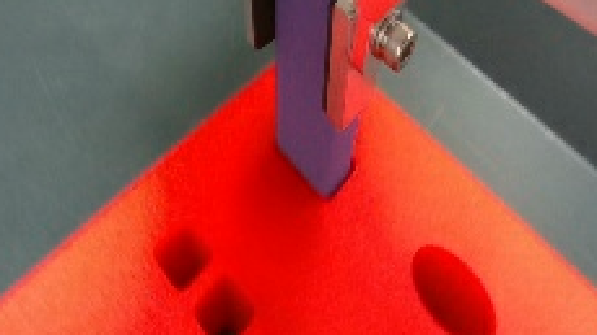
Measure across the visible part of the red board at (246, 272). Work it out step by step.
Real span ≈ 22.6 cm
Edge pixels: (35, 272), (574, 272)
Apparent span = 574 - 35 = 539 px
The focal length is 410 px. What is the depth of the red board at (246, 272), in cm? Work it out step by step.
Distance = focal length · real span / apparent span = 410 · 22.6 / 539 = 17.2 cm
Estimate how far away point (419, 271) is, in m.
0.19
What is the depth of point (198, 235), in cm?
17.0
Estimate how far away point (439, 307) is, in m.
0.20
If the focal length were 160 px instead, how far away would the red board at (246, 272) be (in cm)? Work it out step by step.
Distance = focal length · real span / apparent span = 160 · 22.6 / 539 = 6.7 cm
